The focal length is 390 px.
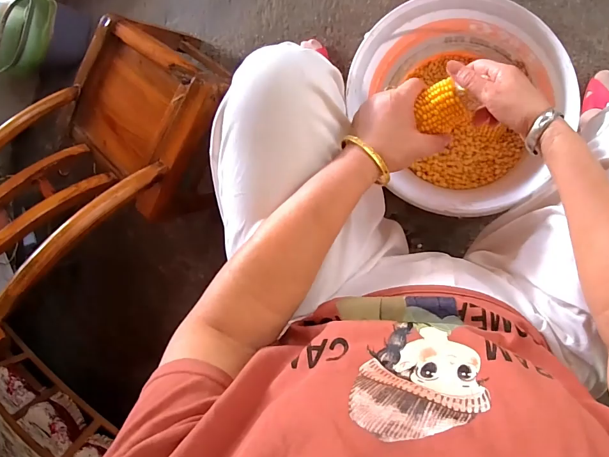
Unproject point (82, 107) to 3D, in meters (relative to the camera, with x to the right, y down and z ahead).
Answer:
(-0.491, -0.266, 0.723)

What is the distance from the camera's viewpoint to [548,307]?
13.49 inches

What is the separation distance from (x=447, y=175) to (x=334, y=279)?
36.5 centimetres

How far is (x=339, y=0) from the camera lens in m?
0.807

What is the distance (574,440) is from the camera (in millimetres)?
161

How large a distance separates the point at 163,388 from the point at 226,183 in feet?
0.780

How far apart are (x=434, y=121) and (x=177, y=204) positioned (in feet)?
1.701

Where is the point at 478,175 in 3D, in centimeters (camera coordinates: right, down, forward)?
(30.8, -10.2, 65.4)

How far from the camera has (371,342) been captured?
29.1cm

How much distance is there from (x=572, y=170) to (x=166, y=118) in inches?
24.28

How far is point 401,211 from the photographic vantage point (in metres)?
0.942

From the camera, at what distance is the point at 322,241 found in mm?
372

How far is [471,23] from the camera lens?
0.517m

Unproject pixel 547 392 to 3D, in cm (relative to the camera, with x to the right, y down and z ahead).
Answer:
(15.4, 10.6, 20.3)

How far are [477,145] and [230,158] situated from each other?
0.469 meters

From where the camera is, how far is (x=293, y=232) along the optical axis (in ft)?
1.171

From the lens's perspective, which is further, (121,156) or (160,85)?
(121,156)

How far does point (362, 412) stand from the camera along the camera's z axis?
0.214 meters

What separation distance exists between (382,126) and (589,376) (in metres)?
0.355
